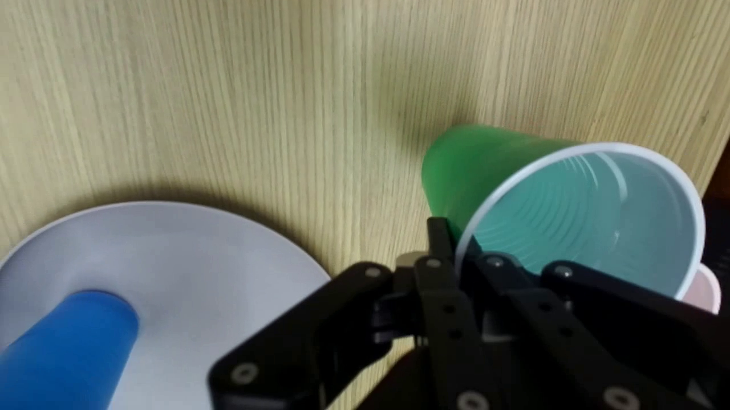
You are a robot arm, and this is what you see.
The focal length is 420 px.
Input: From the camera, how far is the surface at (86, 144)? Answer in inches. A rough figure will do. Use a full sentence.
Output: Measured from the camera, the surface at (86, 144) is 10 inches away.
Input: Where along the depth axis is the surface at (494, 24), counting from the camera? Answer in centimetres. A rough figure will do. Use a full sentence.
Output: Measured from the camera, the surface at (494, 24) is 26 centimetres away.
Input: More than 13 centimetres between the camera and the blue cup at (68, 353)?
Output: Yes
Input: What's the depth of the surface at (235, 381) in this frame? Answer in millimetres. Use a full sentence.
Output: The surface at (235, 381) sits 81 millimetres from the camera.
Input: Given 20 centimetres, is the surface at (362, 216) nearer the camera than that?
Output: No
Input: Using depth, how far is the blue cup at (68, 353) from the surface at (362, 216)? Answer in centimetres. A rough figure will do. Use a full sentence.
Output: The distance from the blue cup at (68, 353) to the surface at (362, 216) is 20 centimetres.
